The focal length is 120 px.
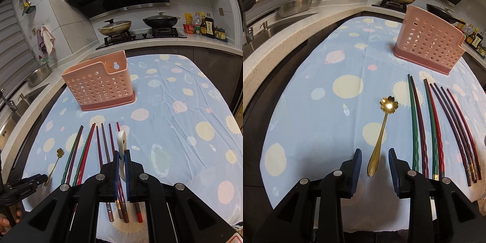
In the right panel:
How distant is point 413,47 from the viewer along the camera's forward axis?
0.700 ft

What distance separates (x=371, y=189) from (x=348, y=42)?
12.98 inches

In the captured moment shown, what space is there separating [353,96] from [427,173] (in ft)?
0.525

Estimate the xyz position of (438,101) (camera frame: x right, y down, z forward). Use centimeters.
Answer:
(15.2, -4.3, 20.0)

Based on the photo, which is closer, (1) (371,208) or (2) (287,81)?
(1) (371,208)

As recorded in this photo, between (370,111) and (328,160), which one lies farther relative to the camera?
(370,111)

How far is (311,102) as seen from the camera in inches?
6.45

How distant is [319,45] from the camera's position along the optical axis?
242 millimetres

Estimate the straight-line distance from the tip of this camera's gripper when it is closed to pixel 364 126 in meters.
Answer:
0.040

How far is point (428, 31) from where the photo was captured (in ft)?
0.542

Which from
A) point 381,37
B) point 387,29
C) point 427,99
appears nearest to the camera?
point 427,99

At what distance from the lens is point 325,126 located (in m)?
0.150

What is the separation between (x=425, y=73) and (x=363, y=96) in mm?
181

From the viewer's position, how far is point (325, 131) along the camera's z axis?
0.485ft

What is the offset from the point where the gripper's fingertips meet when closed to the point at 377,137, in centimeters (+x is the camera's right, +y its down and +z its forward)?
(0.6, -1.3, 2.1)

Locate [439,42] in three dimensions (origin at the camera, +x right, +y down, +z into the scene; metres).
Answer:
(0.171, -0.187, 0.179)

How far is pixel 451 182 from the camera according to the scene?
55 mm

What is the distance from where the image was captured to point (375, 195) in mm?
117

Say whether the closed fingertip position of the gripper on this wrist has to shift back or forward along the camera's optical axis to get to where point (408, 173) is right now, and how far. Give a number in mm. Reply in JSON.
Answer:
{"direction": "back", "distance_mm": 56}

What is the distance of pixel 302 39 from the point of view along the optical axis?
0.689ft

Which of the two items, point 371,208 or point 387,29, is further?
point 387,29

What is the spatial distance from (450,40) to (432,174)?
0.291 meters

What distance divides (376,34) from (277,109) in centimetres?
35.8

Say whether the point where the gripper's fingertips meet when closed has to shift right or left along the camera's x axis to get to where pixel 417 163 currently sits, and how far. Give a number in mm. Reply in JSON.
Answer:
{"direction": "right", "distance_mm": 60}

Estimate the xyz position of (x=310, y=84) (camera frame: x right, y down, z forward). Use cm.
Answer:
(-9.6, -6.4, 17.9)

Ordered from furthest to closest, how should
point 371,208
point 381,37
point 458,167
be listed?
point 381,37
point 458,167
point 371,208

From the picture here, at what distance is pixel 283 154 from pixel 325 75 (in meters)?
0.151
